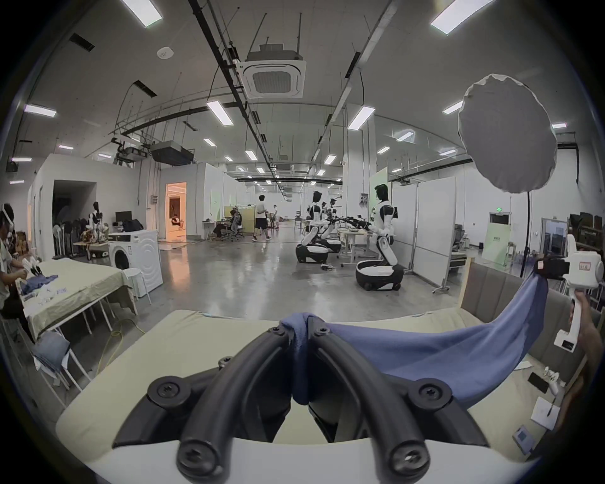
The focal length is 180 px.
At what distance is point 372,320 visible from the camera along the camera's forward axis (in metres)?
1.693

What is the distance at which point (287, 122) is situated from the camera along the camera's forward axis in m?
6.169

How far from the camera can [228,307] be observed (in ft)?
6.140

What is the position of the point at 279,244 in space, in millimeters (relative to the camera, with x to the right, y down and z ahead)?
(-798, 55, 6058)

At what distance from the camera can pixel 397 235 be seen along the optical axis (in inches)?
146.71

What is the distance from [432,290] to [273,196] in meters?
7.079

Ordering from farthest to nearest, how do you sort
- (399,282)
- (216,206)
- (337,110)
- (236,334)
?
(216,206)
(337,110)
(399,282)
(236,334)

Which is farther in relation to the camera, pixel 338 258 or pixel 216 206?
pixel 216 206

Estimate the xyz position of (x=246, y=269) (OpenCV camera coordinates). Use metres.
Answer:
(-1.080, 0.513, 3.332)

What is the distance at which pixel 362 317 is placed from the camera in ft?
5.777

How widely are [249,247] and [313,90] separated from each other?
565.5cm

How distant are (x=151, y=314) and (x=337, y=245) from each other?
449.5 cm

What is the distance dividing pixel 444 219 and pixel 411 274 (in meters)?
1.343

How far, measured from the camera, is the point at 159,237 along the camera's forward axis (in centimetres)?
603.8

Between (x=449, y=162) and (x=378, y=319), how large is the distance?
8.590m

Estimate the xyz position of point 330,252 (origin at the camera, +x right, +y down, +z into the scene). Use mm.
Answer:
(771, 277, 5018)

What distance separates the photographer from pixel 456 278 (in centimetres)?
279.6

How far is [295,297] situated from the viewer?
2.268 m

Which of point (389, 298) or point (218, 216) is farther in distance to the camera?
point (218, 216)

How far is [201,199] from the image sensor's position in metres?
6.147

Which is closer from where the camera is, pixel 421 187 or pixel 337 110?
pixel 421 187

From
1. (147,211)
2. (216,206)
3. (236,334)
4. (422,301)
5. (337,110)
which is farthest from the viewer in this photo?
(216,206)

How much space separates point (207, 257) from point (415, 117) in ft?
28.450
